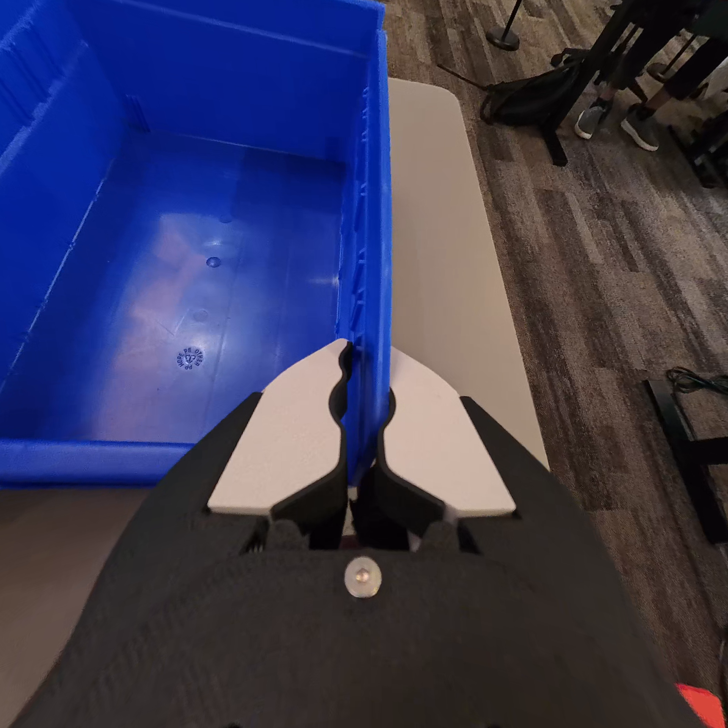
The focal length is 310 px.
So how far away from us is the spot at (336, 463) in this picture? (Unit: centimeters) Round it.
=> approximately 7 cm
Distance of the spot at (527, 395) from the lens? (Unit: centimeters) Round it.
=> approximately 22 cm
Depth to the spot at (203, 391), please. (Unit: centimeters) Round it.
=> approximately 19 cm
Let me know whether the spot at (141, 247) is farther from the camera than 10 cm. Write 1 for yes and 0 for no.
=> 1
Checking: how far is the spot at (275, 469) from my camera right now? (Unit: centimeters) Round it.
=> approximately 7 cm
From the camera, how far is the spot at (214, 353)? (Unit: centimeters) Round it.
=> approximately 20 cm
